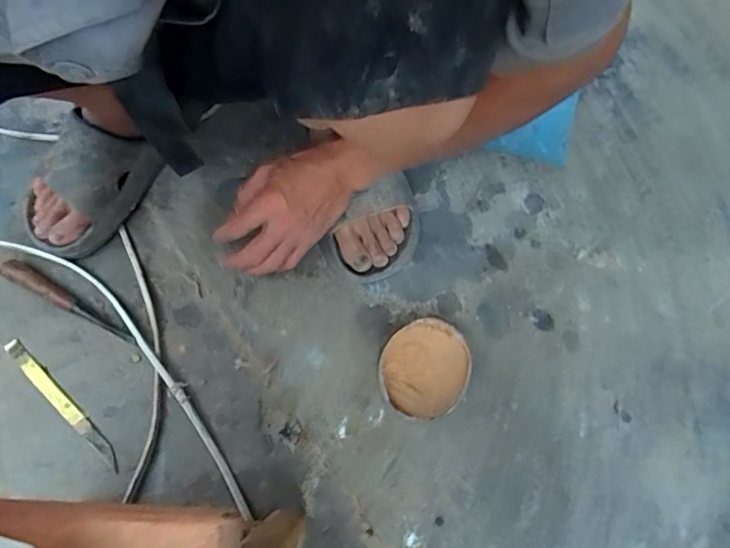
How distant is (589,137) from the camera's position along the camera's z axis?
2.137 feet

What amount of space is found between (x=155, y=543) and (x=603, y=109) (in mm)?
691

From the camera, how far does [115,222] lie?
0.594 metres

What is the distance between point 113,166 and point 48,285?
0.479 ft

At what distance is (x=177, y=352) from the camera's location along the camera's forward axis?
1.831 ft

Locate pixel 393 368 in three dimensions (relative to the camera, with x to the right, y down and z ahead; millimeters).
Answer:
(30, 99, 542)

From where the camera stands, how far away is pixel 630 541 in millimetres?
489

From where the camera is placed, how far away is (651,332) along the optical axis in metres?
0.562

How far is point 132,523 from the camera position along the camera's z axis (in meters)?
0.196

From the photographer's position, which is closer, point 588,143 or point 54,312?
point 54,312

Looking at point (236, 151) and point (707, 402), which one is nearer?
point (707, 402)

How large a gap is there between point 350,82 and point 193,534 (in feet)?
0.586

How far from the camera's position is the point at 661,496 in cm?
50.3

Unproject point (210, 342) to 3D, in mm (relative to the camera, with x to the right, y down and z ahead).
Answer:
(-170, 75, 568)

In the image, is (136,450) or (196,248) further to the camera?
(196,248)

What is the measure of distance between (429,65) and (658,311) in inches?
19.47

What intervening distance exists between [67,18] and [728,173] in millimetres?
704

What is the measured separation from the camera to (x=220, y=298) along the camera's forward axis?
575 millimetres

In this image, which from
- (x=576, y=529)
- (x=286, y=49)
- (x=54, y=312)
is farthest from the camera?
(x=54, y=312)

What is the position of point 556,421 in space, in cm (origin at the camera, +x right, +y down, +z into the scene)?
(19.6, 15.2, 53.0)

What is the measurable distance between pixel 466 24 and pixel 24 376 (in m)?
0.561

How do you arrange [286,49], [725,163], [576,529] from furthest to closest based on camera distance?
[725,163]
[576,529]
[286,49]

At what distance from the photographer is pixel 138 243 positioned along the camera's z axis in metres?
0.604
